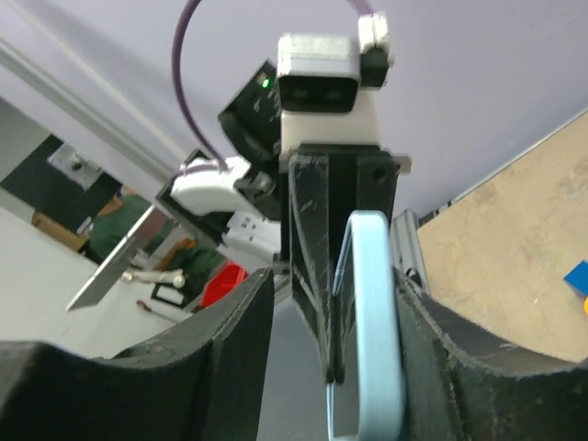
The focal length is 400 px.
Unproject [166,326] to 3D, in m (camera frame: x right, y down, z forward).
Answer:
(-0.911, 0.768, 2.964)

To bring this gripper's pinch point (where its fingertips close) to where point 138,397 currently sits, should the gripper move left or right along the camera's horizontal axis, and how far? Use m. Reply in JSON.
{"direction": "left", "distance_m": 0.031}

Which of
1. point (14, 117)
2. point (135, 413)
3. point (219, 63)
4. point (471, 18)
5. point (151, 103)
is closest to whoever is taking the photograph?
point (135, 413)

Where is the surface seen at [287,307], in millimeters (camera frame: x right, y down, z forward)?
(-15, 215, 993)

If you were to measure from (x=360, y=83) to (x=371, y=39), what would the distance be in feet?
0.07

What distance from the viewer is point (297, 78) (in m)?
0.20

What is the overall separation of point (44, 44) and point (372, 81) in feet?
2.88

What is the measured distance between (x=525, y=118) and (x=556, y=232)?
0.888 feet

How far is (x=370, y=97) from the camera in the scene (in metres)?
0.23

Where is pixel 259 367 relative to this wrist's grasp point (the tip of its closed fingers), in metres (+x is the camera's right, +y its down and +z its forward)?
(-0.022, 0.015, -0.029)

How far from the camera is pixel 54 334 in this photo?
8.152 ft

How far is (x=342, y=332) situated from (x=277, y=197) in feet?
0.61

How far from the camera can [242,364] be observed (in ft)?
0.32

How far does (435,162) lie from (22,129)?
3549mm

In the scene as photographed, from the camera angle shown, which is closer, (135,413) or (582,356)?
(135,413)

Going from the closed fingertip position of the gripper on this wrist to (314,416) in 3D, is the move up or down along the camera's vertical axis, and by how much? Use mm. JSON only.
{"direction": "down", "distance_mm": 297}

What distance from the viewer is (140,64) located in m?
0.82

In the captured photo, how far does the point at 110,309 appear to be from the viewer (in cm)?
279.6

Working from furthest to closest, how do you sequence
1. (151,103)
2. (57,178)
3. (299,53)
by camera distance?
(57,178) → (151,103) → (299,53)

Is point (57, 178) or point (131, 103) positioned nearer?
point (131, 103)

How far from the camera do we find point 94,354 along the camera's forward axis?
2.54 m

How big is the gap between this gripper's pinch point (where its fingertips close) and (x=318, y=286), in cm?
7.0

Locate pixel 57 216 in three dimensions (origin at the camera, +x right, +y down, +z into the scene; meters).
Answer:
(-0.655, -0.011, 1.170)

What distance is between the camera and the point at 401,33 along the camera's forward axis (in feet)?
2.14

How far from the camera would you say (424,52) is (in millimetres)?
661

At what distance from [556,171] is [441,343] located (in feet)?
2.10

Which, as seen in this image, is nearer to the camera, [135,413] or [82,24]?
[135,413]
